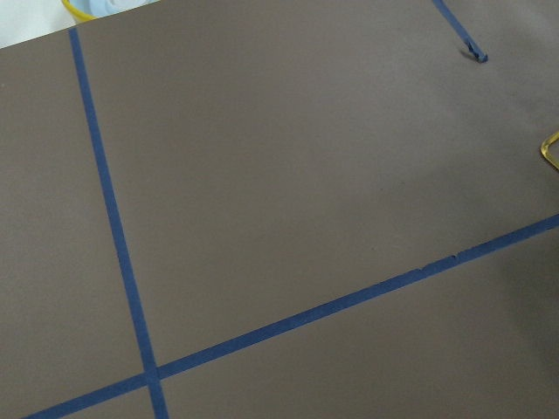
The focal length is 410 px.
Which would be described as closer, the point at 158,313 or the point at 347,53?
the point at 158,313

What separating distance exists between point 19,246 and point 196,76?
235mm

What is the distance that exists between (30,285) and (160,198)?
0.430 ft

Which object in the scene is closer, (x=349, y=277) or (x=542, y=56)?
(x=349, y=277)

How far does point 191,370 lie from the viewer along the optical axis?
1.034 ft

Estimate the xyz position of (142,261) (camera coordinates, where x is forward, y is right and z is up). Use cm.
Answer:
(35.1, -11.8, -4.3)

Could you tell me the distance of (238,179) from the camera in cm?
37.7

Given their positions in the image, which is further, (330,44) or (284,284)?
(330,44)

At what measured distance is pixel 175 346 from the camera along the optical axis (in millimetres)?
322

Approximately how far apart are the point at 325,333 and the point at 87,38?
1.329 feet

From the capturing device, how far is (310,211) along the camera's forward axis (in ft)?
1.186

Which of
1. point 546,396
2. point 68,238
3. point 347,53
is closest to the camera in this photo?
point 546,396

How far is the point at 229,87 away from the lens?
417mm

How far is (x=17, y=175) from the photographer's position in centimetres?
39.0

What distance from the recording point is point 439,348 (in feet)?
1.026

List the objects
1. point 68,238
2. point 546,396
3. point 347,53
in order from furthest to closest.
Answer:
point 347,53, point 68,238, point 546,396

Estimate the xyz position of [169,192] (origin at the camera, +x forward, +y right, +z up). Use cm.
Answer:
(37.5, -10.1, 1.8)

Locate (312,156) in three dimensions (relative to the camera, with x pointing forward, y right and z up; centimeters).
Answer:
(38.2, 3.0, 5.2)

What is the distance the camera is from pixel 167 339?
325mm

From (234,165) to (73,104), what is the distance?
0.187m

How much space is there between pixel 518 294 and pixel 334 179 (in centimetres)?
17.7

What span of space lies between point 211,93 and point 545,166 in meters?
0.324

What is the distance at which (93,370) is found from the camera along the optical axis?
318 mm
